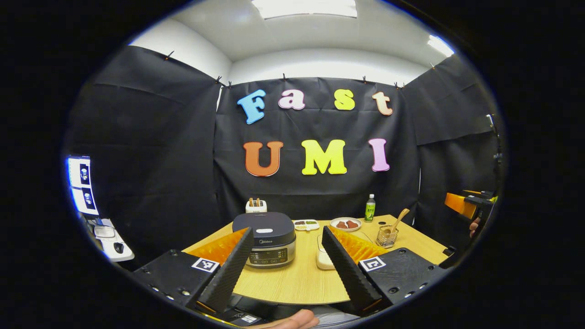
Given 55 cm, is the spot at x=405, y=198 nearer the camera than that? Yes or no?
No
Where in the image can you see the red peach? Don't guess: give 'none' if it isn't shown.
none
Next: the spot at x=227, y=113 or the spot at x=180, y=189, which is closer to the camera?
The spot at x=180, y=189
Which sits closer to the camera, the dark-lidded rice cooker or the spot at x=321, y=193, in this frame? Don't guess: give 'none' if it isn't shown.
The dark-lidded rice cooker
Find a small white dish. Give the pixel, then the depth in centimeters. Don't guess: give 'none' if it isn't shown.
x=306, y=224, 81.8 cm
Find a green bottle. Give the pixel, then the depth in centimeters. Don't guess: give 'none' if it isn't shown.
x=369, y=208, 77.5 cm
